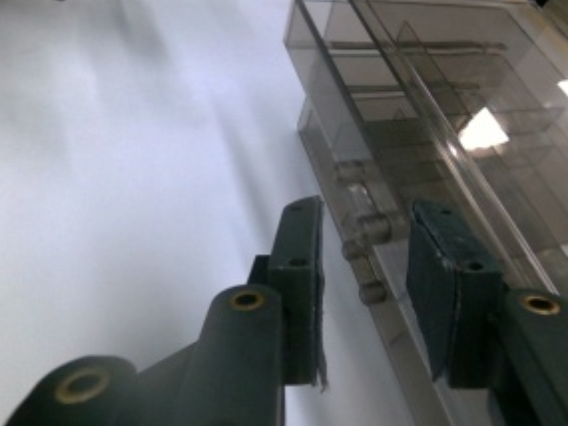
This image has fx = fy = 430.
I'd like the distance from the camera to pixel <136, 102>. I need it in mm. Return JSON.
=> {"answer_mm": 286}
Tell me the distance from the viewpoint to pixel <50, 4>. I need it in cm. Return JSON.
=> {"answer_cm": 32.6}
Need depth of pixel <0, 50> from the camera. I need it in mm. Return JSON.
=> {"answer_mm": 292}
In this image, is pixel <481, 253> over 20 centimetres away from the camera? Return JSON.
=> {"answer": false}
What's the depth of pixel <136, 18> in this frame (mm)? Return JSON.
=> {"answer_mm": 334}
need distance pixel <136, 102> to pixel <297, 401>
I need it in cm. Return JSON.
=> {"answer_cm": 20.5}
